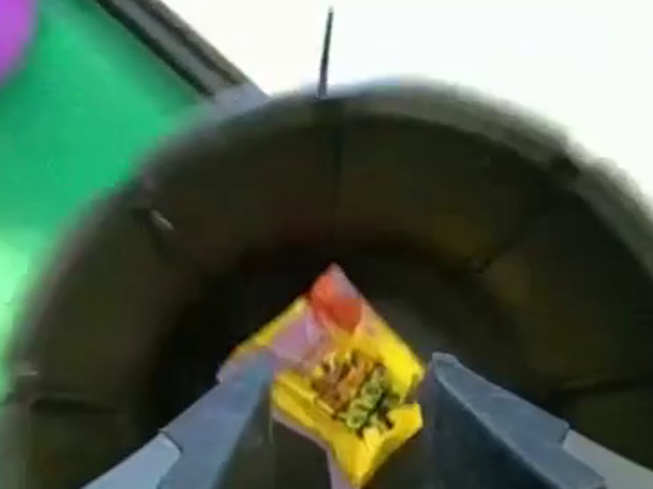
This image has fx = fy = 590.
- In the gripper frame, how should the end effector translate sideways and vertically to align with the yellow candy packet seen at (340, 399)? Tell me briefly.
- Move 0.007 metres right and 0.078 metres down.
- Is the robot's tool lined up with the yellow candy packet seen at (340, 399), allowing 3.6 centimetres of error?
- nope
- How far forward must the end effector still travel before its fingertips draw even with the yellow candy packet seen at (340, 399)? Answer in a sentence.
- Ignoring sideways offset, the yellow candy packet seen at (340, 399) is ahead of the fingertips along the approach axis by 0.120 metres.
